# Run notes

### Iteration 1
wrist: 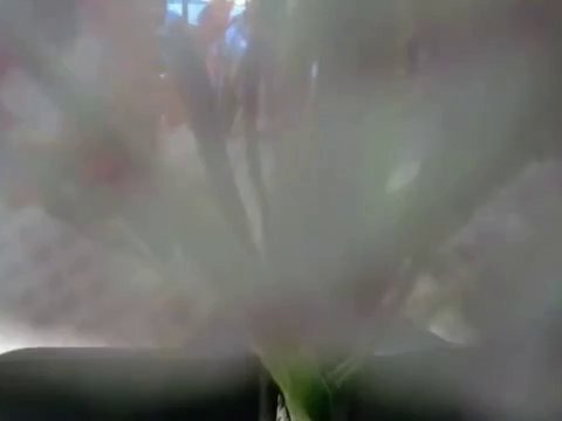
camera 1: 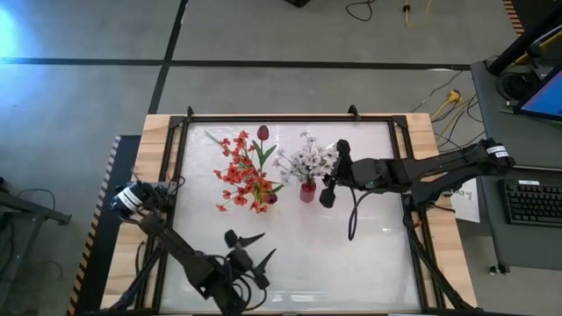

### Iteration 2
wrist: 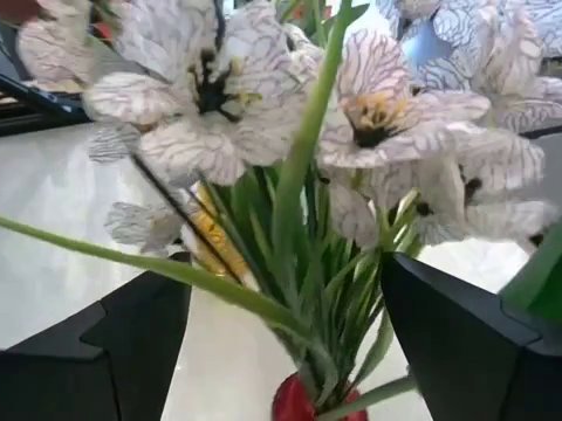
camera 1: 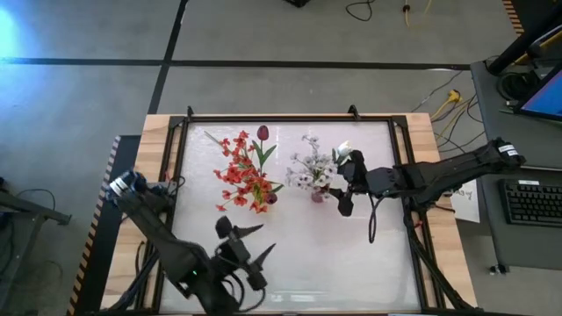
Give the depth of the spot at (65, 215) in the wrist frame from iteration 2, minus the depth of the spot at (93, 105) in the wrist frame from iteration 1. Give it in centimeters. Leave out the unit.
31.7
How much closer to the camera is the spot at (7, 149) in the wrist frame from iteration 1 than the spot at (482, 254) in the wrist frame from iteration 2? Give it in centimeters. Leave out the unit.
30.9
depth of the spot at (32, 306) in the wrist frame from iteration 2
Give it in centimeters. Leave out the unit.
35.5
